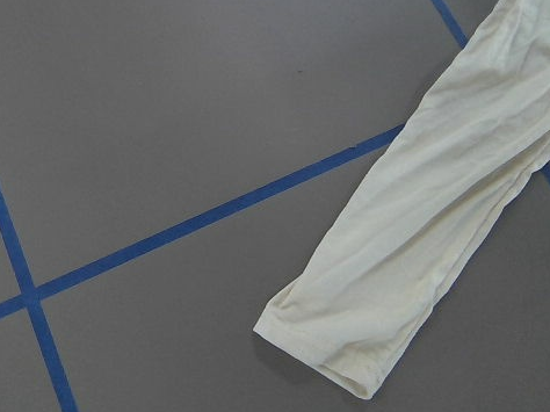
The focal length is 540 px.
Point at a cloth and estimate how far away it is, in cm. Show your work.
Location: (512, 95)
Edge pixels: (422, 99), (530, 173)
Span in pixels = sqrt((530 - 422)^2 + (173 - 99)^2) = 131 px
Actual span: about 10.1 cm
Depth = focal length * actual span / span in pixels = 540 * 10.1 / 131 = 41.6 cm
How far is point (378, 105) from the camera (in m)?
0.442
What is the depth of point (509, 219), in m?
0.418
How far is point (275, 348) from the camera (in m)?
0.381
